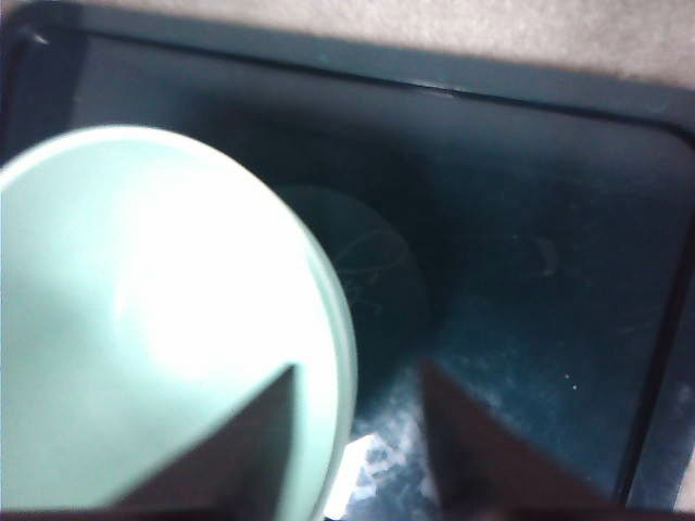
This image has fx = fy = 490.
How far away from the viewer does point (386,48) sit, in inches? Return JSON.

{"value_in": 6.0}

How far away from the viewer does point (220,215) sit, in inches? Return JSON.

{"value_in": 5.5}

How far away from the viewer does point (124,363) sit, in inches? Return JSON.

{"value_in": 6.4}

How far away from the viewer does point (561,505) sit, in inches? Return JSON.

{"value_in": 2.6}

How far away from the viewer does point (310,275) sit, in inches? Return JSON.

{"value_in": 4.0}

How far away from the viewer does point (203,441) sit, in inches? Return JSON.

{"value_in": 3.3}

